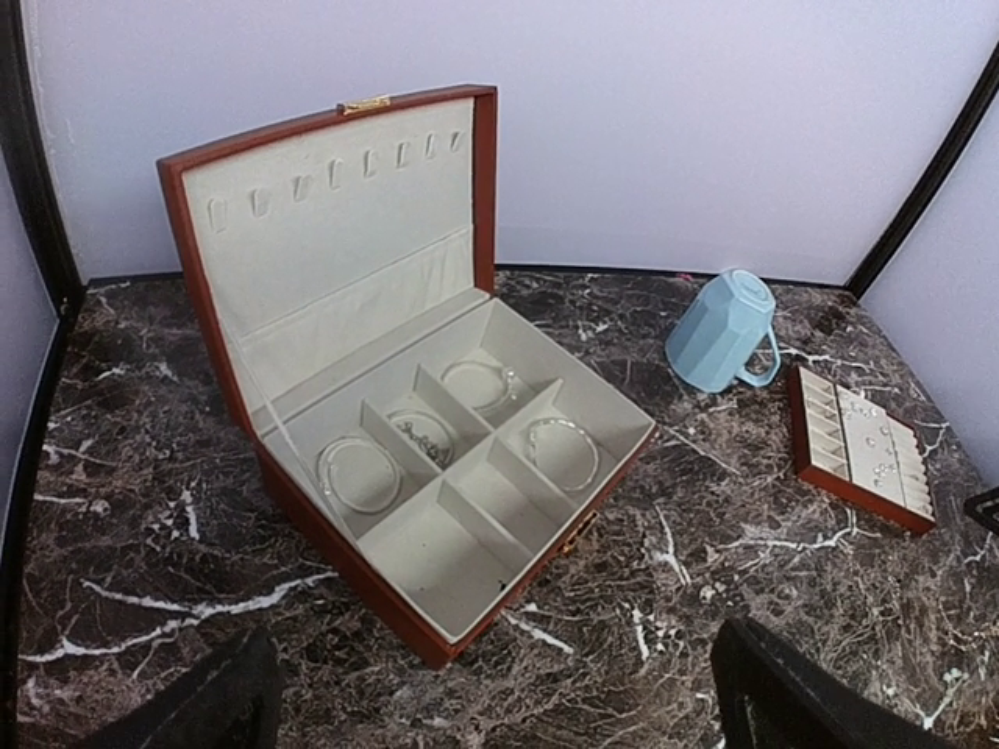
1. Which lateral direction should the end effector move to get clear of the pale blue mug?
Left
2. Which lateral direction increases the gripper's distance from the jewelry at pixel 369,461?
Right
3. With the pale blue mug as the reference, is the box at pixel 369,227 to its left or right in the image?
Left
